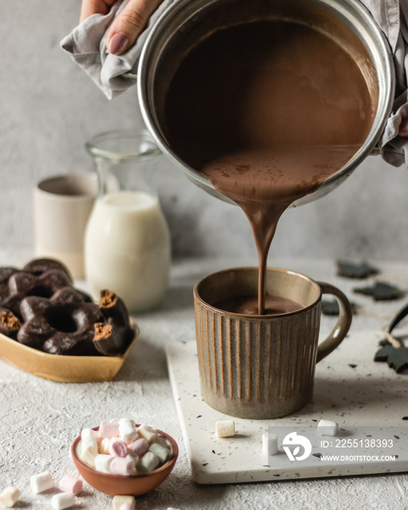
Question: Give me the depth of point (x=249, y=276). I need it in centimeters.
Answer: 74.6

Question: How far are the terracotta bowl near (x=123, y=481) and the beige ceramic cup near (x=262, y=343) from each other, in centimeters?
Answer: 13.5

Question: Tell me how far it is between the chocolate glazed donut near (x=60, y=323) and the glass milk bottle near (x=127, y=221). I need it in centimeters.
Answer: 13.6

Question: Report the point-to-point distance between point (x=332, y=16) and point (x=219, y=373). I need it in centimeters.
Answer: 25.8

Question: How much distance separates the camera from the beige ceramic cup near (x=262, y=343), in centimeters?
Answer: 67.8

